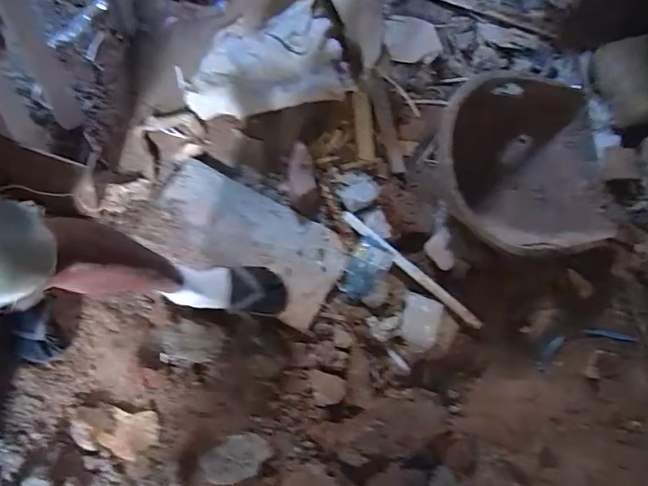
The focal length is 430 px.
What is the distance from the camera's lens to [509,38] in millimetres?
1086

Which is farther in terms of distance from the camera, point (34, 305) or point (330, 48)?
point (330, 48)

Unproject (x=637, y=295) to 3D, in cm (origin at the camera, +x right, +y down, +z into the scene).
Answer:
(70.6, 11.9, 96.8)

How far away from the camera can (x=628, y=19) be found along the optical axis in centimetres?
102.6

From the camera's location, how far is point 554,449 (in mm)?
883

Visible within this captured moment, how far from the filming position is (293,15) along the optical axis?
1.06 metres

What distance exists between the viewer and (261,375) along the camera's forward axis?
3.130ft

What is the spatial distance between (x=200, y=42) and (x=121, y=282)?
746 mm

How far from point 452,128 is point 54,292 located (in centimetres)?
101.6

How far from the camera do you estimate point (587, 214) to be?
3.161 feet

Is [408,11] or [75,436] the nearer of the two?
[75,436]

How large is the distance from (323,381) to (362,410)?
10.4 centimetres

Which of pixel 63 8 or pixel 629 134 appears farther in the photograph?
pixel 63 8

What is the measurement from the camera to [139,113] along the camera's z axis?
1068 mm

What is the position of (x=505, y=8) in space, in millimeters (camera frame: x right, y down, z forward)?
(464, -597, 1095)

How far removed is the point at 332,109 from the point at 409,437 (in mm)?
750

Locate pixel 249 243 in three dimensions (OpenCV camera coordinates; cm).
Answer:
(-17.7, 0.1, 102.5)

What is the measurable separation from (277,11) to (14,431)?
1.13 m

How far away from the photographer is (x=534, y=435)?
89.4 cm

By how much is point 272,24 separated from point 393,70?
0.32 m

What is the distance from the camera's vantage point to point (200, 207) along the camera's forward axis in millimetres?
1042
